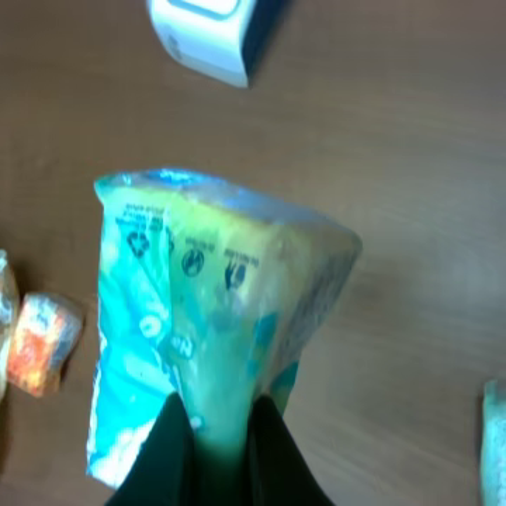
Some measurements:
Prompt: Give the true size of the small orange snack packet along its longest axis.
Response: The object referred to as the small orange snack packet is roughly 8.6 cm long.

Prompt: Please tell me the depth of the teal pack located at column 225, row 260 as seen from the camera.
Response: The z-distance from the camera to the teal pack located at column 225, row 260 is 8.3 cm.

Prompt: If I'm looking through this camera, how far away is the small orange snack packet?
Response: The camera sees the small orange snack packet at a depth of 40.1 cm.

